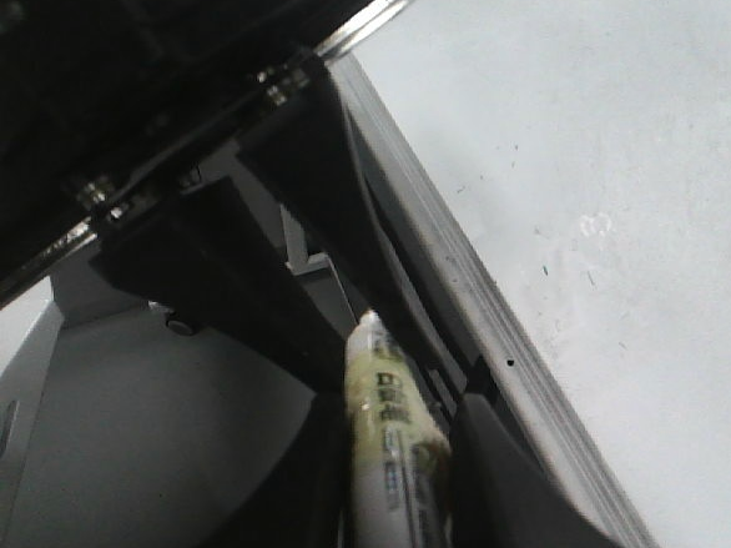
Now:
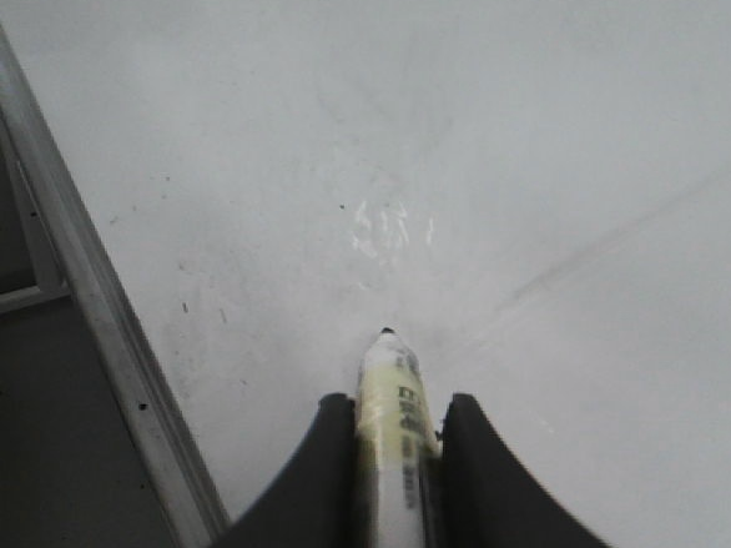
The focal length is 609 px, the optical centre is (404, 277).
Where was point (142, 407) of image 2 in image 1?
[510, 363]
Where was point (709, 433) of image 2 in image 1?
out of view
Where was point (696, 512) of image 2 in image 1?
out of view
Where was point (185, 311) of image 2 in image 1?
[545, 273]
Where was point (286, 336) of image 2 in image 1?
[670, 300]
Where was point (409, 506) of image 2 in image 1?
moved
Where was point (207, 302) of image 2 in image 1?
[571, 265]
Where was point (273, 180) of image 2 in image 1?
[642, 140]
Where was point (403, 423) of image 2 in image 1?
moved
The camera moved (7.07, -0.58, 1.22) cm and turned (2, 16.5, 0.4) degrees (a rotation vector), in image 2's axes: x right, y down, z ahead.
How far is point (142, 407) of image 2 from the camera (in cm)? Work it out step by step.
In image 1: (510, 363)
Lens distortion: small
Without the rotation = (510, 363) rotated by (-2, -16.5, -0.4) degrees = (334, 384)
Shift in x = 334 - 142 = 192 px
Pixels from centre = 334 - 404 = -70 px
Depth = (focal length × move right - pixels from centre × move ahead) / shift = (609 × 7.07 - (-70) × 1.22) / 192 = (4305.63 - (-85.4)) / 192 = 4391.03 / 192 = 22.9 cm
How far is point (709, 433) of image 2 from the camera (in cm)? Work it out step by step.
In image 1: out of view, so can't triangulate
Depth ≈ 16.1 cm
